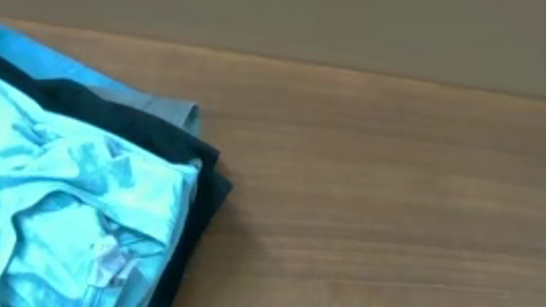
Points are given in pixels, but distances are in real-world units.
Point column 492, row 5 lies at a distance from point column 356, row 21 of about 0.140 metres.
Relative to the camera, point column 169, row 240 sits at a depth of 0.460 metres.
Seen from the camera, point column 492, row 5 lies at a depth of 0.679 metres.
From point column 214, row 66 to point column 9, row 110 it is 0.298 metres.
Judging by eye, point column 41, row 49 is 0.636 metres from the camera.
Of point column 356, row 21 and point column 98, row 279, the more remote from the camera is point column 356, row 21.
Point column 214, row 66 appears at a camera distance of 0.727 metres.
